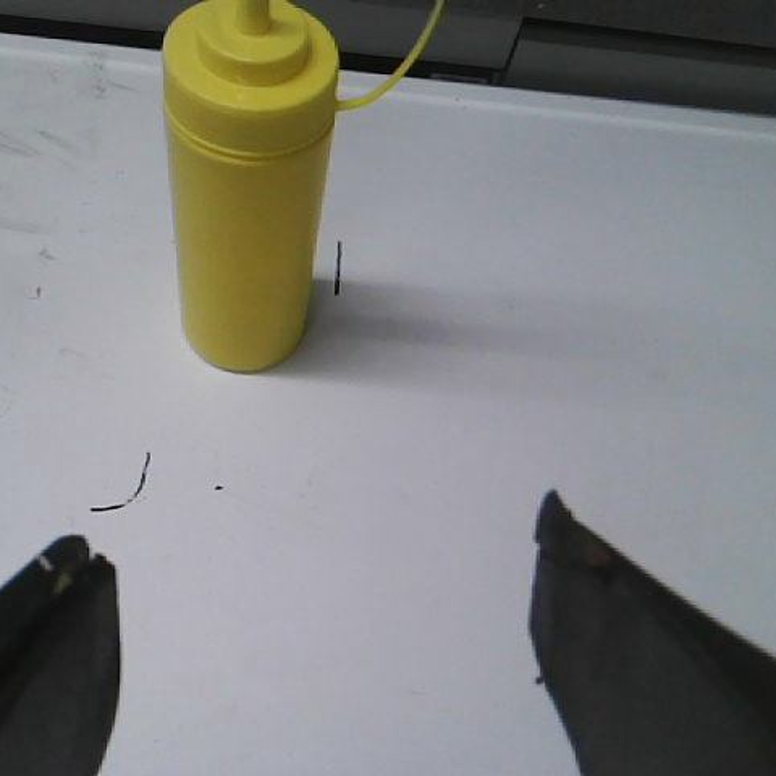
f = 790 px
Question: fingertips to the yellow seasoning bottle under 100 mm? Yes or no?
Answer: No.

